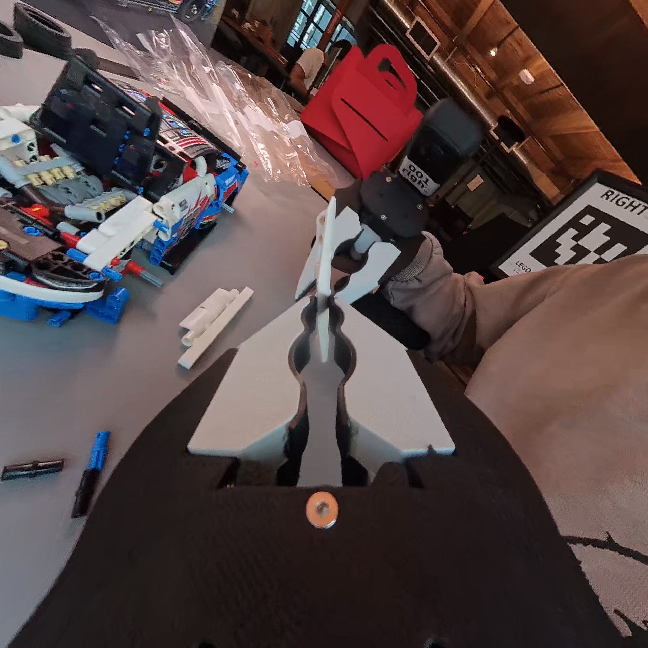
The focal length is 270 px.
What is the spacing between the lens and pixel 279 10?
14.493ft

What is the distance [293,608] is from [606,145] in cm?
646.7

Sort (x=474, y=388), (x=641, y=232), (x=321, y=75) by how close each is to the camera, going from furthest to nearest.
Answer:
(x=321, y=75) > (x=641, y=232) > (x=474, y=388)

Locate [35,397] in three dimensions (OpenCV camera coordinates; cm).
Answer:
(-12.5, 3.2, 11.8)

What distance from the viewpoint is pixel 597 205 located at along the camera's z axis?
0.625m

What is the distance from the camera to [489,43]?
458.8 centimetres

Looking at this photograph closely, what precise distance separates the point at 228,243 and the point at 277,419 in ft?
0.835

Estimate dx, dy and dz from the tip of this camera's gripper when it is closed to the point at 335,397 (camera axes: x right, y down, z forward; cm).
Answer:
(1.0, 7.8, 8.5)

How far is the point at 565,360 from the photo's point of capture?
0.263m

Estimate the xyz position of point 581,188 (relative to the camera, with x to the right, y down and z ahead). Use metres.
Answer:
(0.617, -0.326, 0.653)

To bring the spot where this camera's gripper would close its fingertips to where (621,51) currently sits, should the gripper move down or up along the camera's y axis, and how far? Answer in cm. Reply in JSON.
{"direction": "up", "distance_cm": 254.0}

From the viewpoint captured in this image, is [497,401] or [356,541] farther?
[497,401]

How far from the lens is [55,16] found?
353mm

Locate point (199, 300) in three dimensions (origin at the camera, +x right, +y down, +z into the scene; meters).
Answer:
(-0.096, -0.018, 0.210)

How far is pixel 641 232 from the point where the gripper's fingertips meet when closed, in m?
0.800

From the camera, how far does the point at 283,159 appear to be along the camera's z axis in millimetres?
466

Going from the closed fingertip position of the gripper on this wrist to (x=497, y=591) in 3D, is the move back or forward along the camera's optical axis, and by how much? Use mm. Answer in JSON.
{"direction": "back", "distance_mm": 112}

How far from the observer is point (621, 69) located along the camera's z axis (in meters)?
2.610

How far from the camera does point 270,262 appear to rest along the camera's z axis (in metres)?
0.314

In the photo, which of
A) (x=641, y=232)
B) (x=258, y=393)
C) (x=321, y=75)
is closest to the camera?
(x=258, y=393)

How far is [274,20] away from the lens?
4447 millimetres

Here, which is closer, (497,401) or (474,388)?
(497,401)

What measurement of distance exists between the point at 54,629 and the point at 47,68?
45.1cm

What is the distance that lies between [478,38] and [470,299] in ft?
22.841

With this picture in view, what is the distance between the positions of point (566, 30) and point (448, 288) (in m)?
4.133

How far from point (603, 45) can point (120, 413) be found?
14.899 feet

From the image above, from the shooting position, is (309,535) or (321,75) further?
(321,75)
